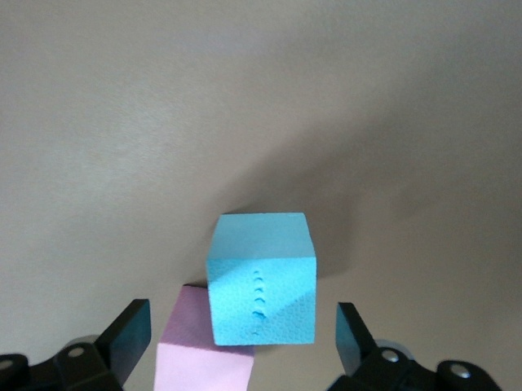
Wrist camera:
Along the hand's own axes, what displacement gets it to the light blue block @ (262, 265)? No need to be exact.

Right: 0.01 m, up: 0.03 m, forward: 0.01 m.

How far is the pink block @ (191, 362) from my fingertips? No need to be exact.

0.06 m.

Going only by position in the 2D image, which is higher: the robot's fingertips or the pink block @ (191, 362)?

The robot's fingertips.

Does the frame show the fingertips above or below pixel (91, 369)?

Above.

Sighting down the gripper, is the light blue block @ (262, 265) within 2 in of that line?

Yes.

